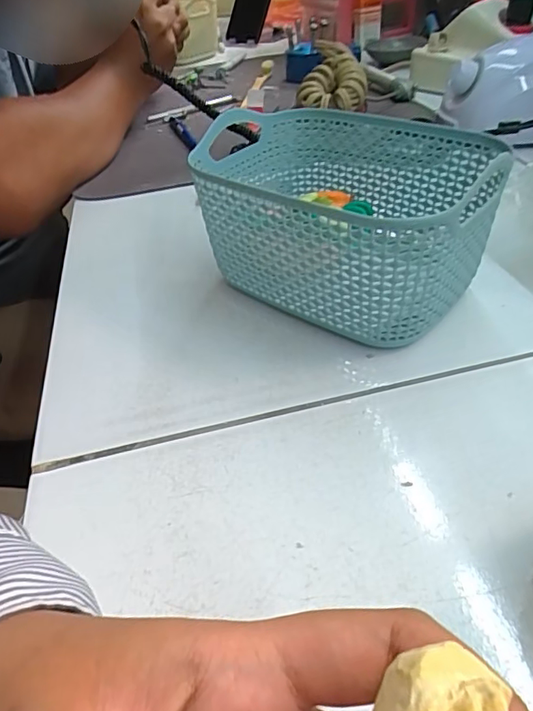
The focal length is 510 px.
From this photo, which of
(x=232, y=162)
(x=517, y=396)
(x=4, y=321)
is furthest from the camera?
(x=4, y=321)

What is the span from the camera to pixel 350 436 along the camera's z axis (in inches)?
9.43

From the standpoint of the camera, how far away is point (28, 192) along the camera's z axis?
1.399 feet

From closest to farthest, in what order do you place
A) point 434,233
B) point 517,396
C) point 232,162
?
point 434,233
point 517,396
point 232,162

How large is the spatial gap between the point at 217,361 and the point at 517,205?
20.5cm

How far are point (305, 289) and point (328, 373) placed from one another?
4.8 cm

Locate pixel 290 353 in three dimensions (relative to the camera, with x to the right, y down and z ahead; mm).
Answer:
(14, -1, 285)

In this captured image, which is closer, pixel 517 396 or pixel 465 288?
pixel 517 396

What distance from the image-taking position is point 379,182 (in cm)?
33.9

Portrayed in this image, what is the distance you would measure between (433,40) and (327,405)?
520 millimetres

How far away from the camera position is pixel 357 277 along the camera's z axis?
0.816ft

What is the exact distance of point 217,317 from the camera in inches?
12.71

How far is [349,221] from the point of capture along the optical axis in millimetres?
229

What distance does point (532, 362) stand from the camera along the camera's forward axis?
26.5 cm

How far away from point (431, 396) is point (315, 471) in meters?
0.074

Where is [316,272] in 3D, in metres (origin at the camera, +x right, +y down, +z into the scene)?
(0.026, -0.043, 0.264)

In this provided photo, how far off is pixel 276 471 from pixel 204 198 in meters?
0.158

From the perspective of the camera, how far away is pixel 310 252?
257 mm

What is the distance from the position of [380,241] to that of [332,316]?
0.203 ft

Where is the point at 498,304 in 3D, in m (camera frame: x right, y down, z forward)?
(0.136, -0.030, 0.302)

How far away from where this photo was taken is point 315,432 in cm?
24.4

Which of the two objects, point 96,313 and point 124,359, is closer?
point 124,359

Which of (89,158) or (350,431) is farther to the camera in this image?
(89,158)
